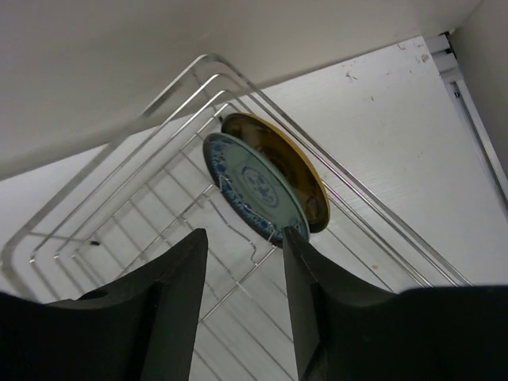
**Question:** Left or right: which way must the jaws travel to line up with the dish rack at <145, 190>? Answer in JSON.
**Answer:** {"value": "left"}

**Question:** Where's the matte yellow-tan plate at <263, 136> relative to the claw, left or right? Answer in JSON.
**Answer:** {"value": "right"}

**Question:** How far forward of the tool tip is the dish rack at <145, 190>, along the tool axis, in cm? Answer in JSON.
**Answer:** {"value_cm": 18.9}

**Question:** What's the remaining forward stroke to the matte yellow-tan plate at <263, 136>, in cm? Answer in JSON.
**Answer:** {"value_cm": 14.2}

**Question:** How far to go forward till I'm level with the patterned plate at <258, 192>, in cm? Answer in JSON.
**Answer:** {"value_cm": 13.5}

